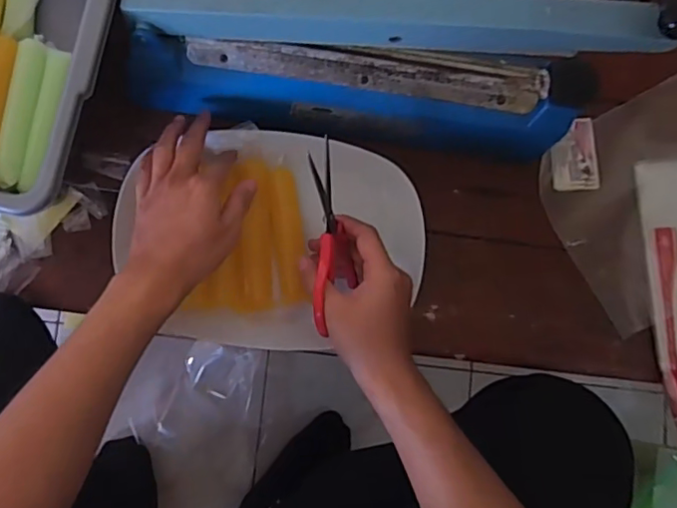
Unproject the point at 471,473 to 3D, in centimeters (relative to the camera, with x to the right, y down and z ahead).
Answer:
(9.0, 15.5, 42.2)

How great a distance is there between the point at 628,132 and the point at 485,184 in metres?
0.167

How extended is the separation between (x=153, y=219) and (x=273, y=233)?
131mm

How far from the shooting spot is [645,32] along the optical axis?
1.394 feet

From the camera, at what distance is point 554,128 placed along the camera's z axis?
1.788 feet

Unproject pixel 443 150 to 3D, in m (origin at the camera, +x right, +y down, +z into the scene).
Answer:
(0.093, -0.097, 0.552)

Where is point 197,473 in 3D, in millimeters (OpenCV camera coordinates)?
(-200, 307, 774)

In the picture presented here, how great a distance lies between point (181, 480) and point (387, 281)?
51.0cm

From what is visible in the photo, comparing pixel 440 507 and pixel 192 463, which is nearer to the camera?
pixel 440 507

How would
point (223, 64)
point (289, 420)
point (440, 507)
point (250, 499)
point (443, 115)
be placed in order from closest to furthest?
1. point (440, 507)
2. point (223, 64)
3. point (443, 115)
4. point (250, 499)
5. point (289, 420)

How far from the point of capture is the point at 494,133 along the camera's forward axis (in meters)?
0.550

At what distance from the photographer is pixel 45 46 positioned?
471 millimetres

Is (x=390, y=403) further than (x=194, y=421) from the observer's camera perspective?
No

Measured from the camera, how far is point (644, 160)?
62.3cm

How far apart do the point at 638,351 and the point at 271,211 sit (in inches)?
15.09

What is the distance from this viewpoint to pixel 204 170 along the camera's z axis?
458 mm

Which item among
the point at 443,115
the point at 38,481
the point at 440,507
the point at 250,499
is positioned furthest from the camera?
the point at 250,499

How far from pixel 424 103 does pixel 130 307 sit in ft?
1.016

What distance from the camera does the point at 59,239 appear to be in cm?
49.2

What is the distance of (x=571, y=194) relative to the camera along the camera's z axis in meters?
0.608

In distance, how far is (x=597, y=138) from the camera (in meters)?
0.622

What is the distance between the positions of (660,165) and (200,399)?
610 mm

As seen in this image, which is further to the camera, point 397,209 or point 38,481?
point 397,209
